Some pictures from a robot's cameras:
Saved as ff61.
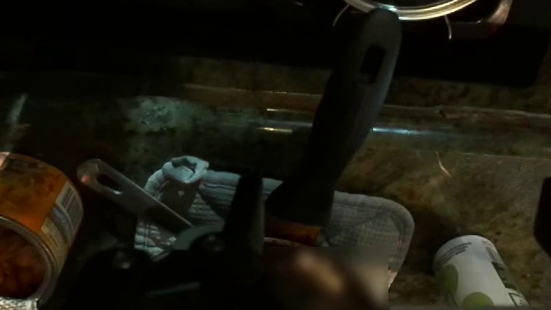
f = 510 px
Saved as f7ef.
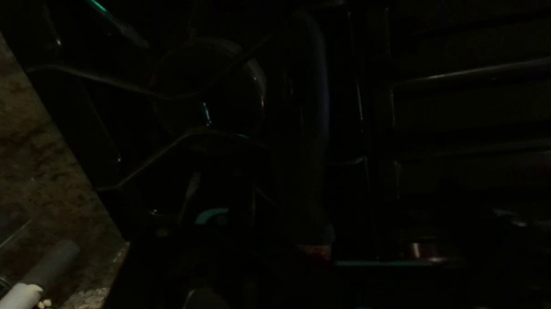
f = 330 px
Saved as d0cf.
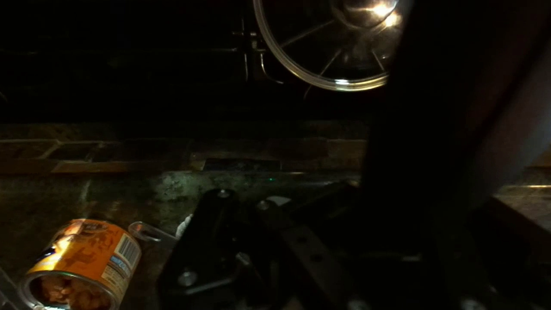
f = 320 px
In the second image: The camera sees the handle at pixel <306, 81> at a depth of 0.142 m.
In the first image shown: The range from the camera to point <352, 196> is 0.368 m.
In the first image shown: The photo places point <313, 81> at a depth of 0.506 m.
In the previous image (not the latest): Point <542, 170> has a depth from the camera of 0.239 m.
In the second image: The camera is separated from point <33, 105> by 0.331 m.
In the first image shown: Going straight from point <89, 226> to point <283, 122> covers 0.158 m.
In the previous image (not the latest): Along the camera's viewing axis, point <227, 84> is 0.233 m out.
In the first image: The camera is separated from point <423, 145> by 0.355 m.
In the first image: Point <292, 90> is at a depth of 0.514 m.
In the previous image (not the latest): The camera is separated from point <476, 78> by 0.213 m.
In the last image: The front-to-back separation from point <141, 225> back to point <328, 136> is 0.150 m.
